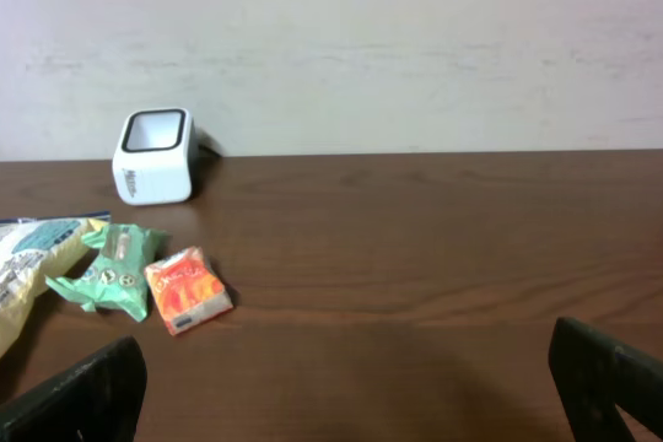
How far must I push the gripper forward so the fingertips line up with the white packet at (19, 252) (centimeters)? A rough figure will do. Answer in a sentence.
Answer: The forward distance from the fingertips along the approach axis to the white packet at (19, 252) is 23 centimeters.
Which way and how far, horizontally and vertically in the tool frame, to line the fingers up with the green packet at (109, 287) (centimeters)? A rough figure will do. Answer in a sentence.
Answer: The sideways and vertical offset from the gripper's axis to the green packet at (109, 287) is 19 centimeters left and 11 centimeters down.
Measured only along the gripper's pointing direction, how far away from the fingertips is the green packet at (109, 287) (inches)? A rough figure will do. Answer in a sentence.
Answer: The green packet at (109, 287) lies ahead of the gripper tips, along the gripper axis, by 8 inches.
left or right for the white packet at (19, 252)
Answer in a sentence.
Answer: The white packet at (19, 252) lies to the gripper's left.
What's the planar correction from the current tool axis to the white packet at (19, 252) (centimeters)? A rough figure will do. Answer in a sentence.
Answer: Aligning the claw with the white packet at (19, 252) in the gripper's frame takes 28 centimeters left and 10 centimeters down.
